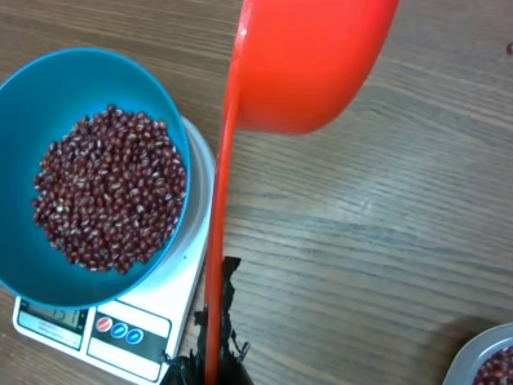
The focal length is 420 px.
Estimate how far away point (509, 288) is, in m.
0.290
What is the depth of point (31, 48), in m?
0.405
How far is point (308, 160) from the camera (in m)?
0.331
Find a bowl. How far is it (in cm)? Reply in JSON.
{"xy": [80, 79], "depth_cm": 29.6}
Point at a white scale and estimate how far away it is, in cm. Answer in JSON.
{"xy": [114, 336], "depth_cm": 34.2}
